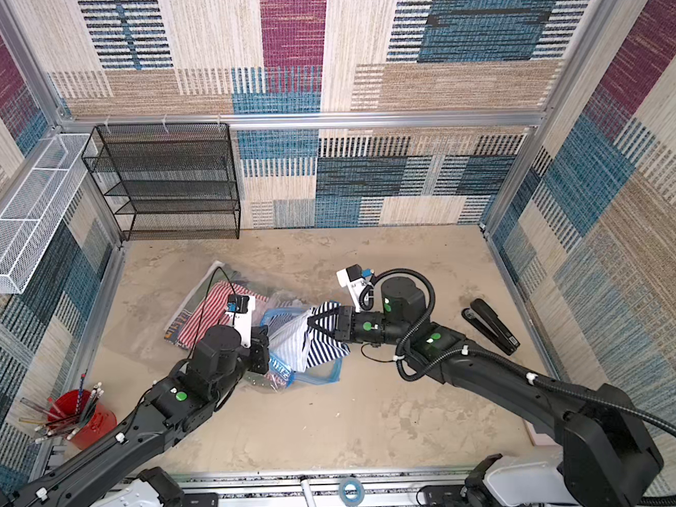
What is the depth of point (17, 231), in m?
0.763
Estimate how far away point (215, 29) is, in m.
0.806
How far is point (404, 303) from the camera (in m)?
0.623
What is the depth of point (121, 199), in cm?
116.1
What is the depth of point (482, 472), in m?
0.661
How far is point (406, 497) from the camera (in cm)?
79.3
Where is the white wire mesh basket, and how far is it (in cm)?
(6, 259), 71.7 cm
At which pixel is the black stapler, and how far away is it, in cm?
(478, 314), 98.9 cm
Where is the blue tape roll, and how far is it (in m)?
(351, 491), 0.784 m
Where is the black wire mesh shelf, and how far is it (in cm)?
(152, 176), 110.2 cm
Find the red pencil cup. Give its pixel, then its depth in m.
(79, 415), 0.803 m
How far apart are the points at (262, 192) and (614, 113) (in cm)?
82.9
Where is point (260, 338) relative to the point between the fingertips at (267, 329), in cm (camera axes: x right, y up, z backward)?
-0.7, -0.2, 9.9
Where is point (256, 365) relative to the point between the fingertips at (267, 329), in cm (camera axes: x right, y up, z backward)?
-1.5, -5.1, 8.9
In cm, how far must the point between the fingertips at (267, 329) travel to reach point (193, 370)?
22.5
